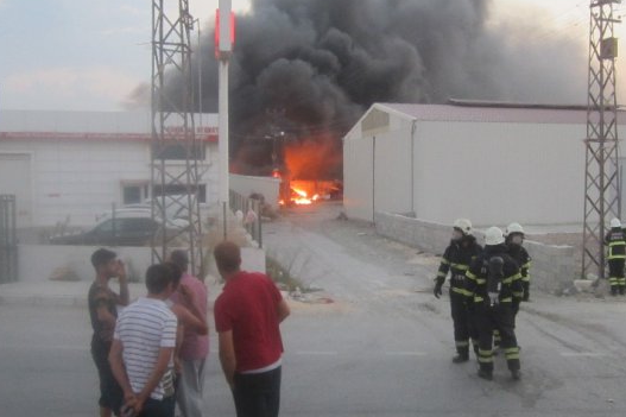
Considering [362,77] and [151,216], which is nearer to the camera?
[151,216]

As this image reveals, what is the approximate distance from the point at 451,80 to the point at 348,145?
1421 inches

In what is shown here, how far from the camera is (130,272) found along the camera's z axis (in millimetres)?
14577

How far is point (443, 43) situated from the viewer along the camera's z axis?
72649 mm

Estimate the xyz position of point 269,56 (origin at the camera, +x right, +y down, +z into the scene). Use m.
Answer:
(-3.48, -12.11, 61.49)

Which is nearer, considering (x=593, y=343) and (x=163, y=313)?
(x=163, y=313)

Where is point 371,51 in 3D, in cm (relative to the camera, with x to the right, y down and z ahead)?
(521, -1401, 6852)

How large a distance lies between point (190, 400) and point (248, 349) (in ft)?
4.64

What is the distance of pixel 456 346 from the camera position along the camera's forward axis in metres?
8.27

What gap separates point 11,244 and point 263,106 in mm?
46931

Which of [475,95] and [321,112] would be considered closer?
[321,112]

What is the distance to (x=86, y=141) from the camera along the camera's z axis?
19.7 meters

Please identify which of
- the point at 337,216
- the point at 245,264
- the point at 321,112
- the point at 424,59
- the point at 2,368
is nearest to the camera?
the point at 2,368

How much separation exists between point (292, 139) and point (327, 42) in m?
10.4

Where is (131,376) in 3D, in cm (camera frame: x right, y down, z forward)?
(-96, 88, 406)

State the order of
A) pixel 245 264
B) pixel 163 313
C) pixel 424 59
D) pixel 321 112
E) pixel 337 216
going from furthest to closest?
1. pixel 424 59
2. pixel 321 112
3. pixel 337 216
4. pixel 245 264
5. pixel 163 313

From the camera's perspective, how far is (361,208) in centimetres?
3619

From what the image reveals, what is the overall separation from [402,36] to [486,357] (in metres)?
66.6

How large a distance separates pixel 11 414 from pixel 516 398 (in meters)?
4.32

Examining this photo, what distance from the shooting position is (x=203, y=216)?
21.2m

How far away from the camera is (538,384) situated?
732cm

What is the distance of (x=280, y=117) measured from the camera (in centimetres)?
5930

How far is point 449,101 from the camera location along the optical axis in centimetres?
3955
